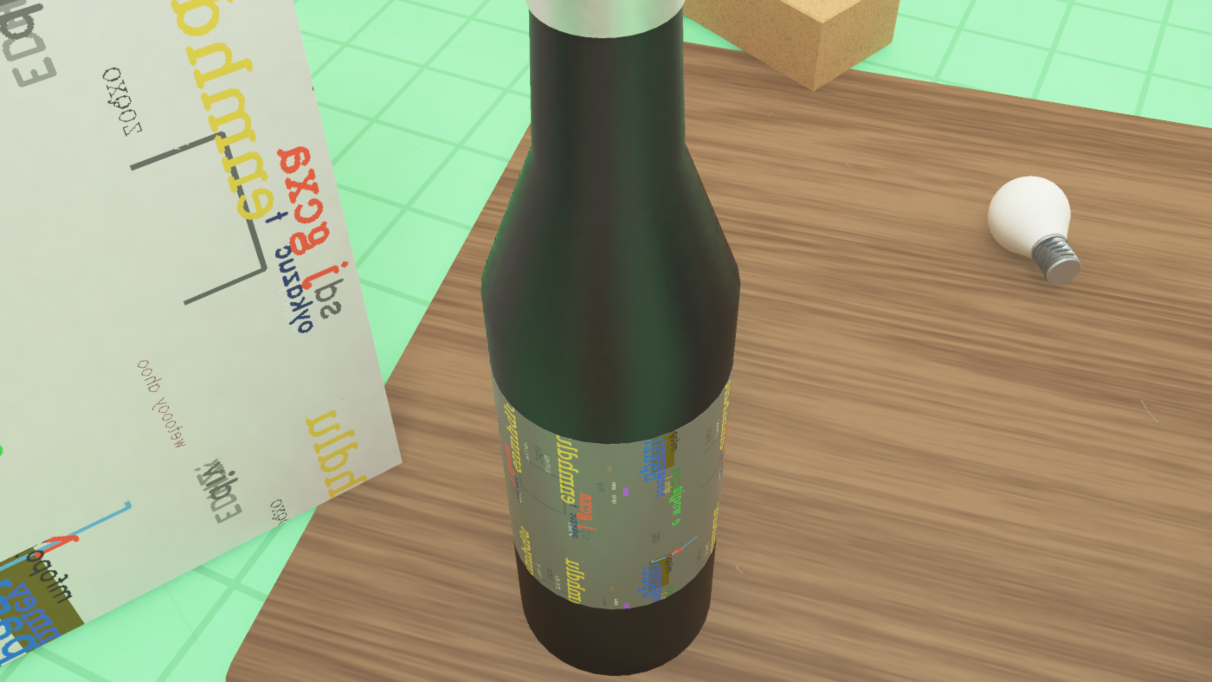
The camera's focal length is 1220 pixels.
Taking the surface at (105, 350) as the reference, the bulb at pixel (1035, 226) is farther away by 14.3 centimetres.
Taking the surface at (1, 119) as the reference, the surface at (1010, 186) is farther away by 20.7 centimetres.
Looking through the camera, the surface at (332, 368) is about 36.8 centimetres away.
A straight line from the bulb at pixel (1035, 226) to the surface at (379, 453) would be 25.6 centimetres long.
